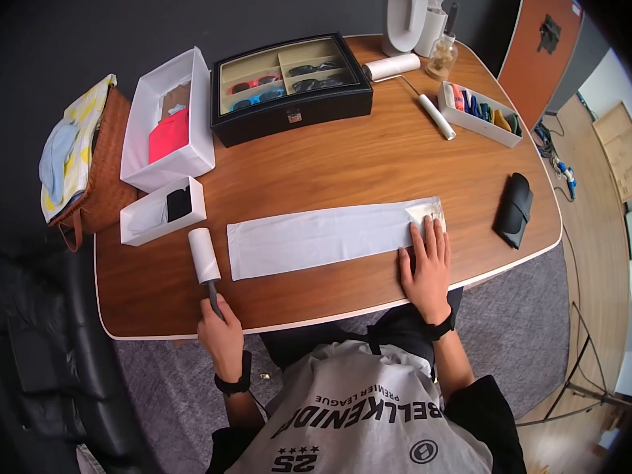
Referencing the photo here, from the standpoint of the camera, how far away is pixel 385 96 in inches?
19.35

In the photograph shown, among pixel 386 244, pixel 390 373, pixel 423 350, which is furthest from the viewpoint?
pixel 423 350

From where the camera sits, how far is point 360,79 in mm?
415

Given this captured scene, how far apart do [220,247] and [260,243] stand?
8.8 cm

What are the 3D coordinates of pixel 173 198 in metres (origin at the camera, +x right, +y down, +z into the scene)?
(-0.320, -0.090, 0.477)

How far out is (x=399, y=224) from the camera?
438 millimetres

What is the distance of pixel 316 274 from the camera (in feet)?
1.456

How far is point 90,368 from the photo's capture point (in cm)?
78.4

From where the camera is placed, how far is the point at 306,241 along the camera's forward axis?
448 millimetres

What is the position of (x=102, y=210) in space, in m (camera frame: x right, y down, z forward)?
(-0.499, -0.069, 0.406)

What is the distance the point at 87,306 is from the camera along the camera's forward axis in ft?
2.829

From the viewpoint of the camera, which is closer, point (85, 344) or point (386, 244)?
point (386, 244)

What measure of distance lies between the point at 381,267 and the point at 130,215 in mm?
572

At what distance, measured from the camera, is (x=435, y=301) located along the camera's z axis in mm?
370

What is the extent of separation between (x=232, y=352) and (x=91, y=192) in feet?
1.465

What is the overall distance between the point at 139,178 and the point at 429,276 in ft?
2.004

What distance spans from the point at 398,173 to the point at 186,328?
22.57 inches

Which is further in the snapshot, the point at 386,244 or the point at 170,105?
the point at 170,105

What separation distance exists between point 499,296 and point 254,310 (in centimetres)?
124.2

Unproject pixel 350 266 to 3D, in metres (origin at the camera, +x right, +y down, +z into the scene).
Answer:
(0.063, 0.053, 0.439)

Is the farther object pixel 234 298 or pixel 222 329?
pixel 234 298

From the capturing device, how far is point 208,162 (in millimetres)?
474

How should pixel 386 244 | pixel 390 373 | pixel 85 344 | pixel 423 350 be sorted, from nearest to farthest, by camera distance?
pixel 390 373 < pixel 386 244 < pixel 423 350 < pixel 85 344
